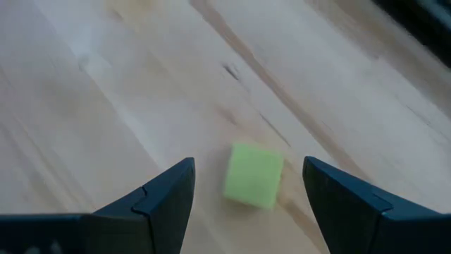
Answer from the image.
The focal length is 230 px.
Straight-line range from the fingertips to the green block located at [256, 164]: 0.8 inches.
